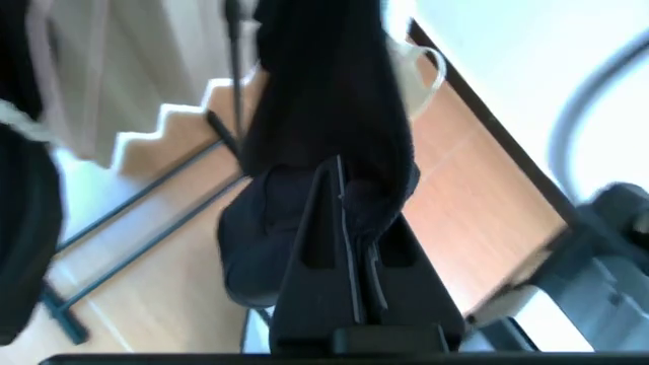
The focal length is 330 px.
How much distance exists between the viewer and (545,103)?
1239mm

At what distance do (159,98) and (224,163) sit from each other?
1.024ft

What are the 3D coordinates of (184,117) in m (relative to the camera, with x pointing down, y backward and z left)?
(-0.247, -1.262, 0.519)

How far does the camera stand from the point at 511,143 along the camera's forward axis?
4.784 feet

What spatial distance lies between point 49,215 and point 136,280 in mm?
745

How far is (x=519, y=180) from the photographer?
1496 millimetres

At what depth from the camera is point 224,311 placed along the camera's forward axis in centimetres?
112.7

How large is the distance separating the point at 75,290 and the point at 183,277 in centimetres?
32.2

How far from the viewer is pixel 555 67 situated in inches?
44.61

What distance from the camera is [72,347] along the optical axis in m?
1.007

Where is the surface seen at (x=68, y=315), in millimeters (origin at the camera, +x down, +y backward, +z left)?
(419, -1029, 786)

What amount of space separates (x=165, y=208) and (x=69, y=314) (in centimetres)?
42.5

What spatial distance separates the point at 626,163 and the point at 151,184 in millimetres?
1665

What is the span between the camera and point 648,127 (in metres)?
1.033

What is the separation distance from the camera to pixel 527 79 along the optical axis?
4.044ft

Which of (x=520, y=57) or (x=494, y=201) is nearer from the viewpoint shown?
(x=520, y=57)

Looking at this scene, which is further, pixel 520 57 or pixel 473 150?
pixel 473 150

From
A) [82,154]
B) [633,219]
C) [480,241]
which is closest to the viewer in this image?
[633,219]

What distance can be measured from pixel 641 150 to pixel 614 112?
6.26 inches

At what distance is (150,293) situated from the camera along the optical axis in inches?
43.03

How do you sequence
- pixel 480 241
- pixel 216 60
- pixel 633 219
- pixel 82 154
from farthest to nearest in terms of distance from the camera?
pixel 480 241 > pixel 216 60 > pixel 82 154 > pixel 633 219

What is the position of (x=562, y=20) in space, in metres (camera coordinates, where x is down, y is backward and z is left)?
(-0.507, -1.034, -0.760)
